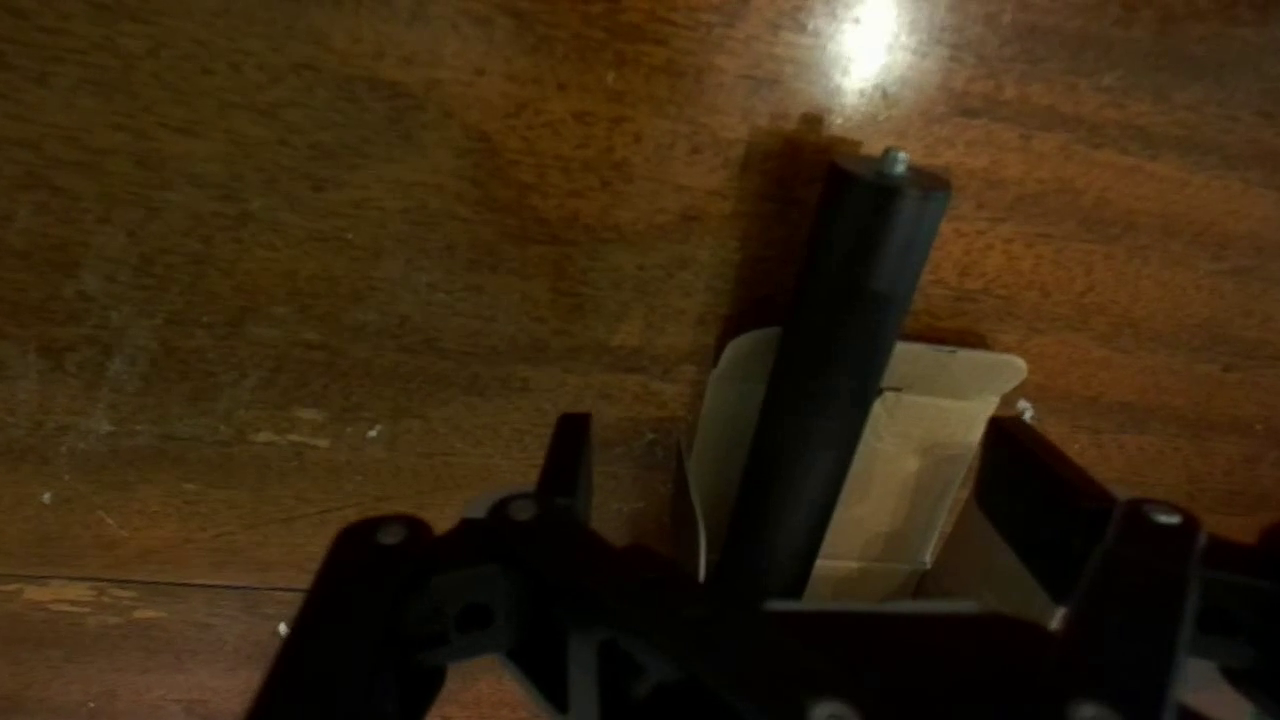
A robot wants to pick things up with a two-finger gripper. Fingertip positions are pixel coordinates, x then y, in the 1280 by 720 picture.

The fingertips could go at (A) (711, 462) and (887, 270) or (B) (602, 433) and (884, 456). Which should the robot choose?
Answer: B

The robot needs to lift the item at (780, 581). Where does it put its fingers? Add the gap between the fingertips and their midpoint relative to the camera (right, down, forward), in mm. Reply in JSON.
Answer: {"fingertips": [[665, 357], [913, 386]], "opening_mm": 69, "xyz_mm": [39, 2, 191]}

